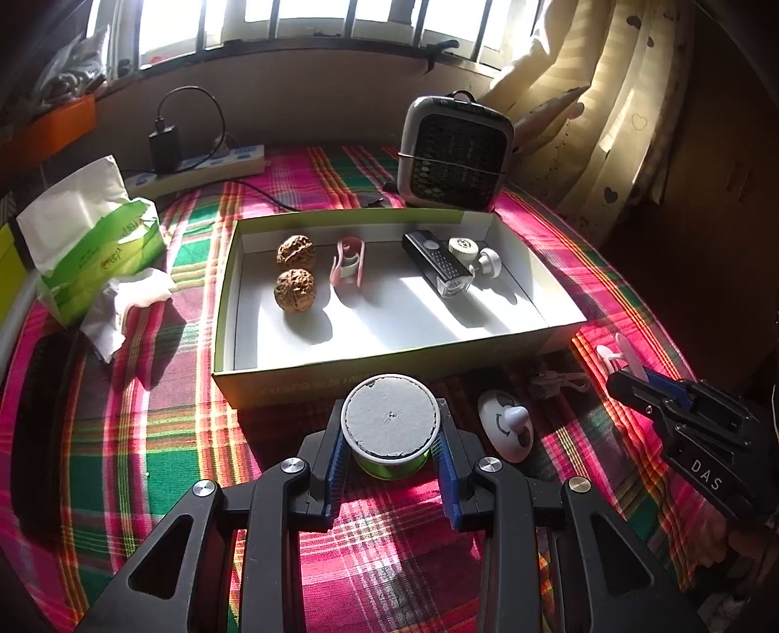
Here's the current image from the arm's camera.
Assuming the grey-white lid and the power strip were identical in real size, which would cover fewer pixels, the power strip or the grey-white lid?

the power strip

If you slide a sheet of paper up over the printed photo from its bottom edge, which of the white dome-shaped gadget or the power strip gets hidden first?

the white dome-shaped gadget

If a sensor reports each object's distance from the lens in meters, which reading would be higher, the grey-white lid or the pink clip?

the pink clip

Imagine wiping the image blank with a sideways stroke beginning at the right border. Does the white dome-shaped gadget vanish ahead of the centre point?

yes

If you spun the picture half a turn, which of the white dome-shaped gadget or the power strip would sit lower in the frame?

the power strip

